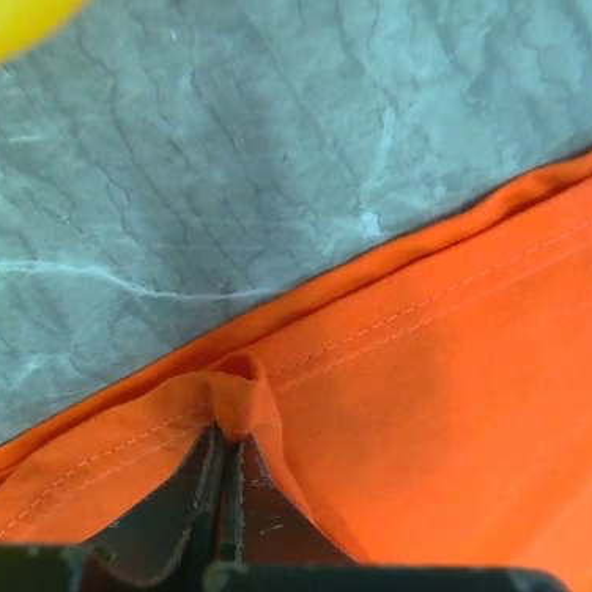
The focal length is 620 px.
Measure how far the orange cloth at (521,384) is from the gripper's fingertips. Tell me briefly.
approx 84 mm

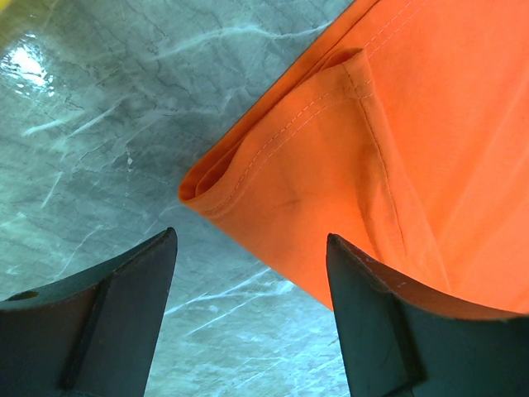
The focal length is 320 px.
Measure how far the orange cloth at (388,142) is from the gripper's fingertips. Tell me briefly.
approx 98 mm

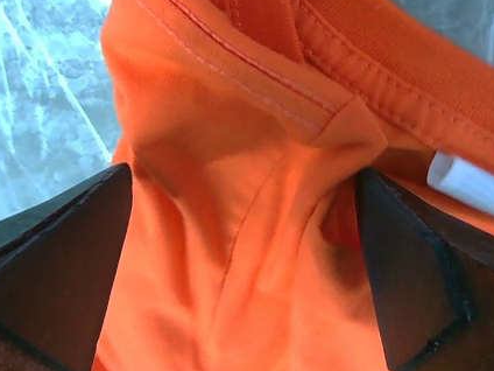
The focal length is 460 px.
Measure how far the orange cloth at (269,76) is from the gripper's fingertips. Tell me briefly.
approx 45 mm

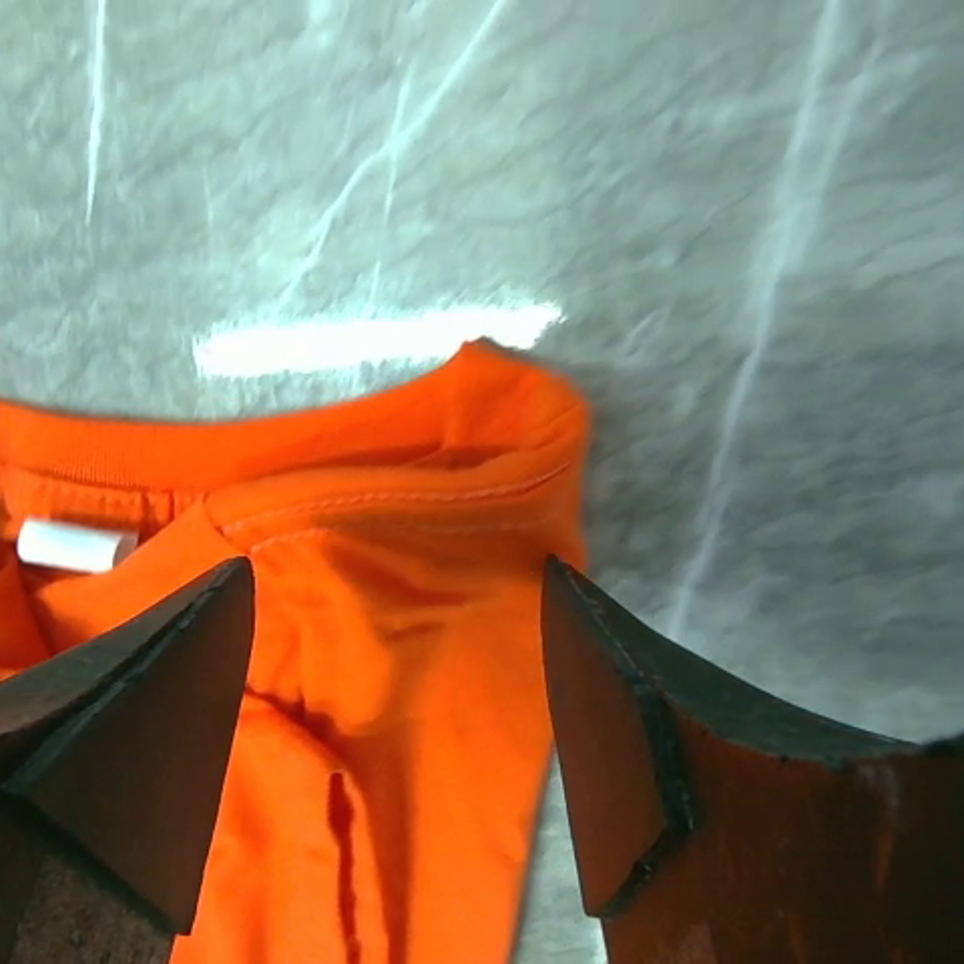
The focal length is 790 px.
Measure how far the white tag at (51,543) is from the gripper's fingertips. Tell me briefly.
approx 94 mm

